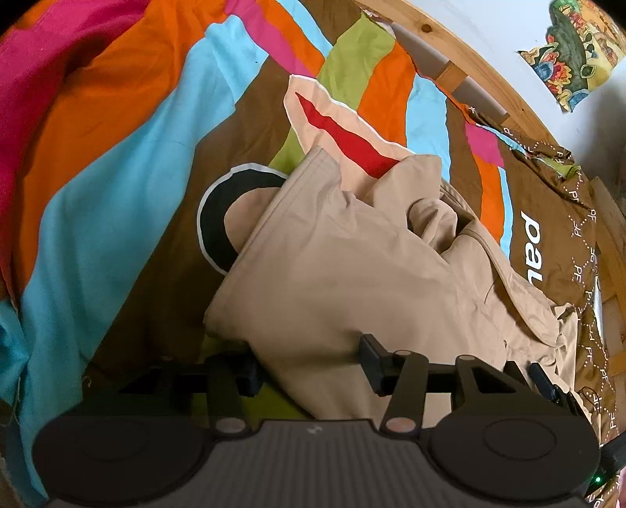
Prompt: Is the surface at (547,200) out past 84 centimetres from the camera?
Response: No

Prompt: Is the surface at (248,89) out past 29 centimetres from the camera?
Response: No

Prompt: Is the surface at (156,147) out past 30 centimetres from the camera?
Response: No

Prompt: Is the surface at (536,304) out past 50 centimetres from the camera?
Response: No

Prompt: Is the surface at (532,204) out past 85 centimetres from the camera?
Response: No

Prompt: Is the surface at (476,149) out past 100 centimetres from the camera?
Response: No

